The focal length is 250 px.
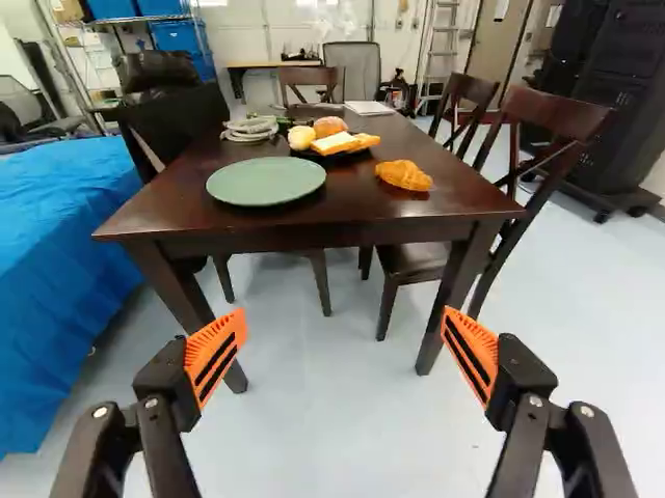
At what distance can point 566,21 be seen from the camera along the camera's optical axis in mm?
1951

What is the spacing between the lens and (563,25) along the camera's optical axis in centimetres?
199.3

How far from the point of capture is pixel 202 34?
2.85 m

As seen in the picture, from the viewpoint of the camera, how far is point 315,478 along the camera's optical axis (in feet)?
2.25

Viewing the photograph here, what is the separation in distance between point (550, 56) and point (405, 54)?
7.146ft

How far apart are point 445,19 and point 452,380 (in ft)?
16.13

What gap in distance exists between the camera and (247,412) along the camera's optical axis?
81.6cm

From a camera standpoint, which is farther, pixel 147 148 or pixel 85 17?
pixel 85 17

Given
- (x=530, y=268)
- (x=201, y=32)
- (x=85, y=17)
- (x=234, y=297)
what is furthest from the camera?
(x=201, y=32)

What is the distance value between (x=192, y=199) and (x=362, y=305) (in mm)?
842

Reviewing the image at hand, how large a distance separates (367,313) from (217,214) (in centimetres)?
82.1

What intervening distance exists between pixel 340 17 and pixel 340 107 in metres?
2.84

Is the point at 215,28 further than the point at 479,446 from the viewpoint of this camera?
Yes

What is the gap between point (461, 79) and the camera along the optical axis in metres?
1.07

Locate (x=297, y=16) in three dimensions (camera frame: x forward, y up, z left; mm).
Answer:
(3111, 3113, 570)

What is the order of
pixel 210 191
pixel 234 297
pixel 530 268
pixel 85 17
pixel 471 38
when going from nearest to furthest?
1. pixel 210 191
2. pixel 234 297
3. pixel 530 268
4. pixel 85 17
5. pixel 471 38

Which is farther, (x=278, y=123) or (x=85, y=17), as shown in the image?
(x=85, y=17)

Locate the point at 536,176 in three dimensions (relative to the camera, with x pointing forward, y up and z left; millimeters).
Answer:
(2314, 776, -1838)

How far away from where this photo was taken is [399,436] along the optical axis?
0.77m

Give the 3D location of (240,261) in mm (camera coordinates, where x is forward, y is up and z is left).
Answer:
(1397, -18, 574)

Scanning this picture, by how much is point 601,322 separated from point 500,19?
189.98 inches

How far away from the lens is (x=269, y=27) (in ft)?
10.36

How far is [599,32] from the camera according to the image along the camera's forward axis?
157.8 cm
